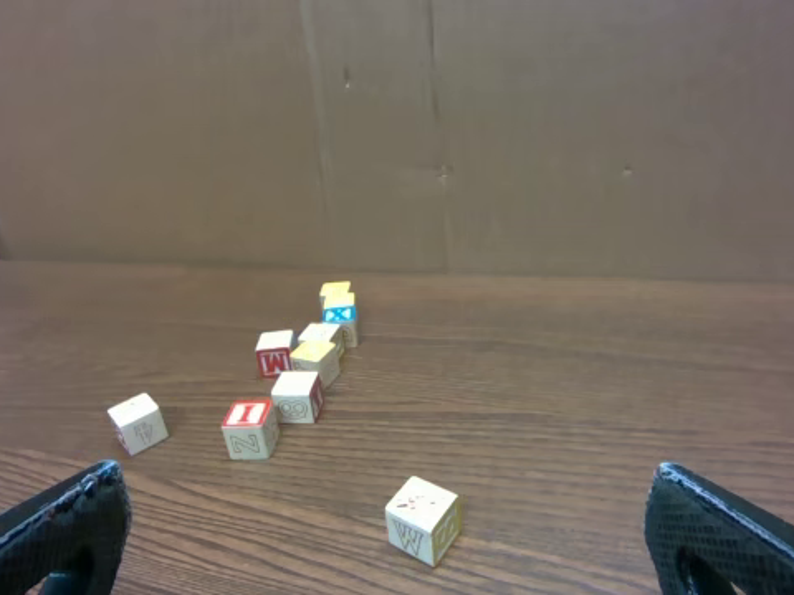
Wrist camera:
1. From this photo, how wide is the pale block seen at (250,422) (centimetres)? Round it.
4
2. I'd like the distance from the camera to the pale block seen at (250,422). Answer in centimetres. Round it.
37
